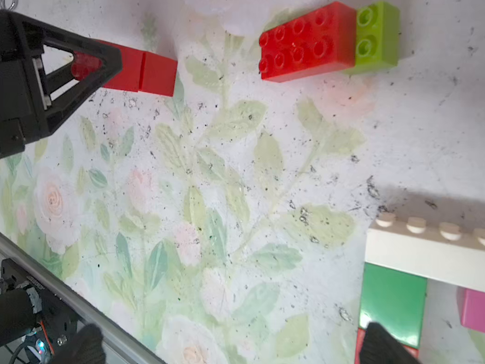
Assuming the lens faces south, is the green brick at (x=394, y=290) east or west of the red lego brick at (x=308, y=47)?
West.
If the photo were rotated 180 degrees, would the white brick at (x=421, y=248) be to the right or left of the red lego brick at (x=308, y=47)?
Left.
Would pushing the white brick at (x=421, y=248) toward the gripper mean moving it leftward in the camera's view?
Yes.
